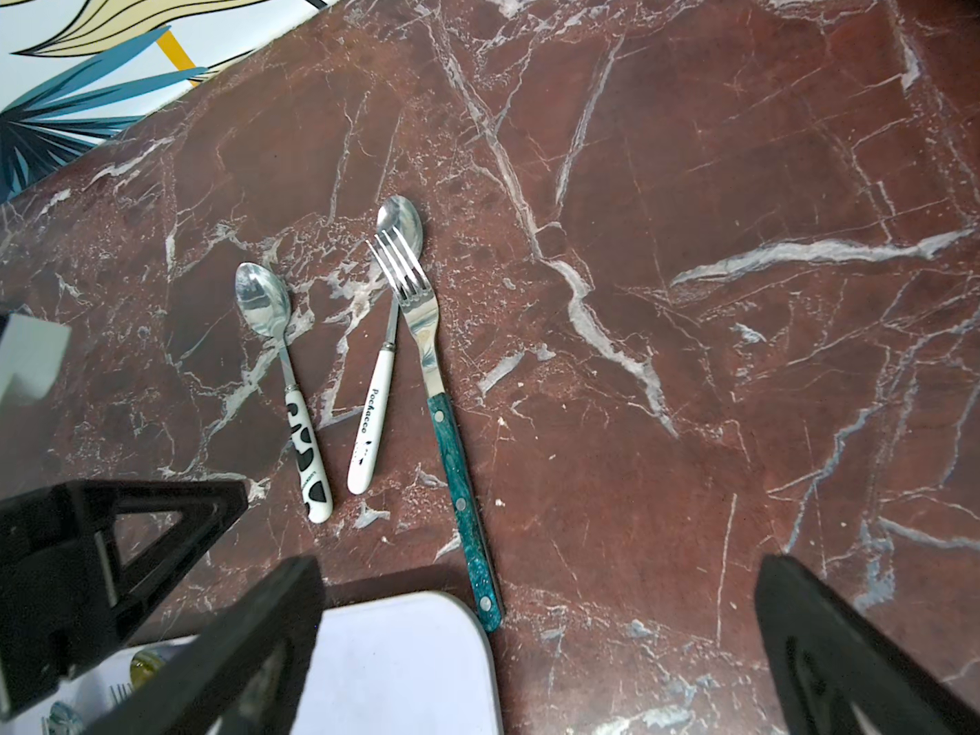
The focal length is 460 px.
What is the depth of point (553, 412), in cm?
25.5
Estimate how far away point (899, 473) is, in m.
0.20
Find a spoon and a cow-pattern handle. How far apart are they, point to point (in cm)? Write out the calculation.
Spoon: at (258, 288), depth ≈ 32.6 cm
Cow-pattern handle: at (318, 501), depth ≈ 27.6 cm
Gap in the image plane ≈ 13.7 cm
Depth gap = 32.6 − 27.6 = 5.0 cm
Straight-line distance = √(gap in the image plane² + depth gap²) = √(13.7² + 5.0²) = 14.6 cm
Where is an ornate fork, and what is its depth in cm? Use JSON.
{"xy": [391, 251], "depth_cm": 29.9}
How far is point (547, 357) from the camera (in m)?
0.26
